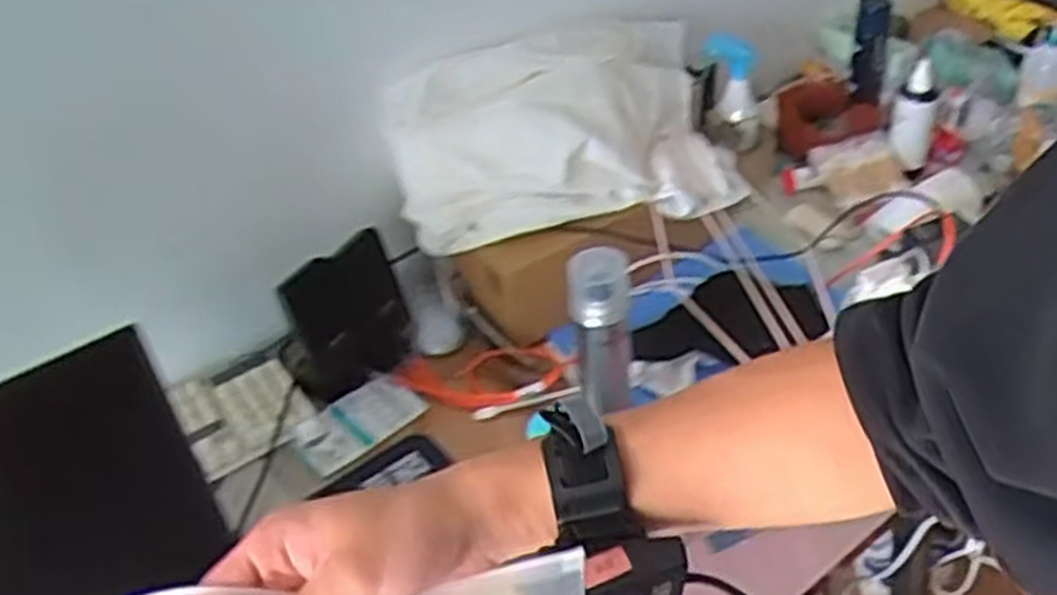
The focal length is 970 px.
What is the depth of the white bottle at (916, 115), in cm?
132.2
